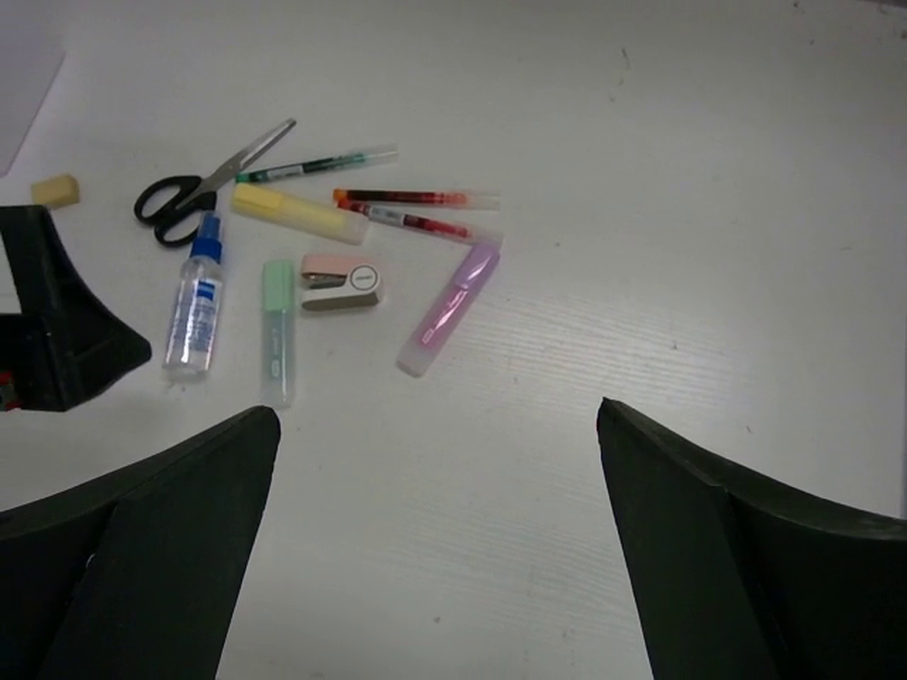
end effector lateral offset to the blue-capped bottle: left 198 mm
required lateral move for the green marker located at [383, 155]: left
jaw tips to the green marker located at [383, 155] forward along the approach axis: 358 mm
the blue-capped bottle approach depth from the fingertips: 198 mm
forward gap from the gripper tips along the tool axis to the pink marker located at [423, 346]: 200 mm
